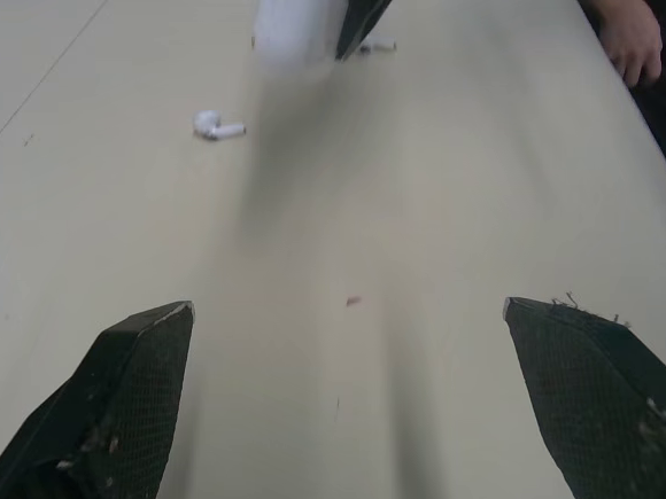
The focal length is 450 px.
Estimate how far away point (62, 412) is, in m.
0.061
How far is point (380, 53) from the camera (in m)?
0.309
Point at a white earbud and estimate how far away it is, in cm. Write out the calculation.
Position in the image: (207, 123)
Endpoints: (193, 125), (244, 125)
Apparent size = 244 - 193 = 51 px
Physical size ~ 3.0 cm
Depth = focal length * physical size / apparent size = 450 * 3.0 / 51 = 26.5 cm
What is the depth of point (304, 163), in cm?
24.7
